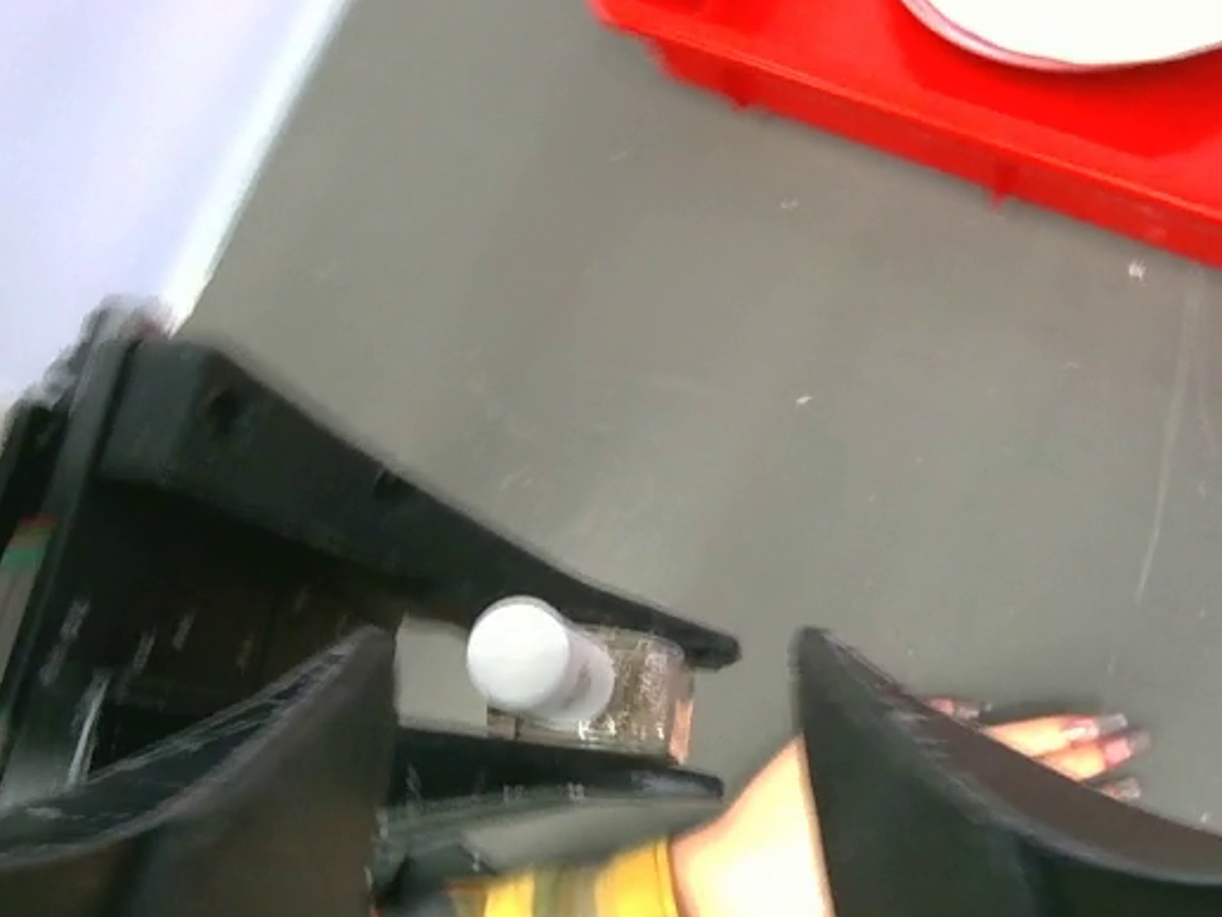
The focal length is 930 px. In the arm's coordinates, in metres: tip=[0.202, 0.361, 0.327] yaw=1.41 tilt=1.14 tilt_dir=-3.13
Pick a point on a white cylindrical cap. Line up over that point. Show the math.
White cylindrical cap: pixel (533, 665)
Spot straight below the gripper: (596, 646)
Offset right in the image ≈ -0.003 m
Offset up in the image ≈ -0.005 m
Image right, in the arm's axes = (cos(yaw), sin(yaw)) = (cos(1.41), sin(1.41)) = (0.160, 0.987)
Image up, in the arm's axes = (-sin(yaw), cos(yaw)) = (-0.987, 0.160)
Move = offset right × image right + offset up × image up = -0.003 × (0.160, 0.987) + (-0.005) × (-0.987, 0.160) = (0.004, -0.004) m
New position = tip + move = (0.202, 0.361) + (0.004, -0.004) = (0.206, 0.357) m
Length of the move = √(0.004² + (-0.004)²) = 0.006 m
Already lined up (within 0.02 m)? 0.006 < 0.02, so yes
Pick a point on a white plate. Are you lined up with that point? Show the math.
White plate: pixel (1036, 5)
Spot straight below the gripper: (596, 646)
Offset right in the image ≈ 0.116 m
Offset up in the image ≈ 0.317 m
Image right, in the arm's axes = (cos(yaw), sin(yaw)) = (cos(1.41), sin(1.41)) = (0.160, 0.987)
Image up, in the arm's axes = (-sin(yaw), cos(yaw)) = (-0.987, 0.160)
Move = offset right × image right + offset up × image up = 0.116 × (0.160, 0.987) + 0.317 × (-0.987, 0.160) = (-0.294, 0.165) m
New position = tip + move = (0.202, 0.361) + (-0.294, 0.165) = (-0.092, 0.526) m
Length of the move = √((-0.294)² + 0.165²) = 0.337 m
Lined up (within 0.02 m)? 0.337 ≥ 0.02, so no
